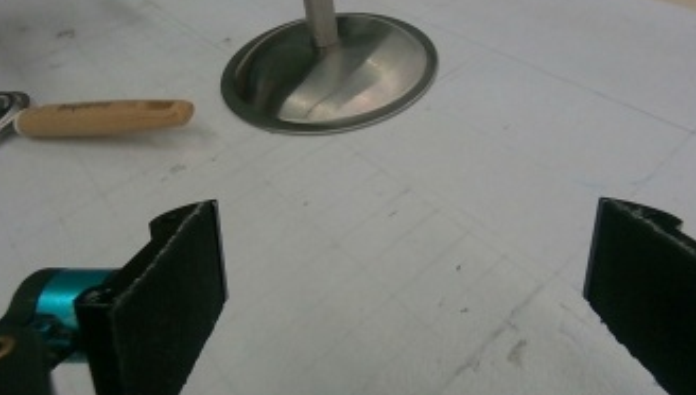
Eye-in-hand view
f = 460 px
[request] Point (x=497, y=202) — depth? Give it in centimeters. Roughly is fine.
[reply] 22
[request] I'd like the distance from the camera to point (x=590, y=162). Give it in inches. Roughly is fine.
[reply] 9
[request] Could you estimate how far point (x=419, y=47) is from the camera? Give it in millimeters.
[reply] 315
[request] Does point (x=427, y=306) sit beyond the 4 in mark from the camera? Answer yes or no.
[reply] yes
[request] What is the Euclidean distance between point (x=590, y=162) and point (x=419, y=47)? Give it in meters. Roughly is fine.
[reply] 0.14
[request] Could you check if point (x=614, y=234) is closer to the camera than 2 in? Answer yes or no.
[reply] no
